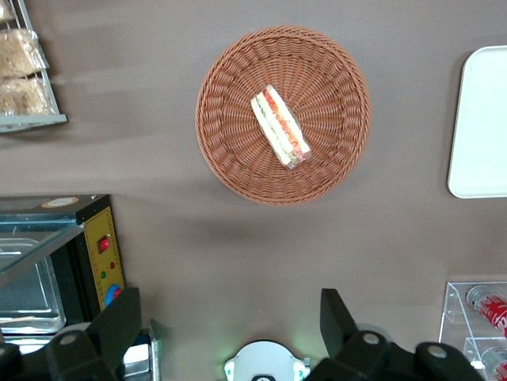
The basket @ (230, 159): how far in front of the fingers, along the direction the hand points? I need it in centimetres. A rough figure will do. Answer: 43
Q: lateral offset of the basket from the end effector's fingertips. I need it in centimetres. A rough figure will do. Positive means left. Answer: 3
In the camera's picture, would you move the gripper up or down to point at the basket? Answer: up
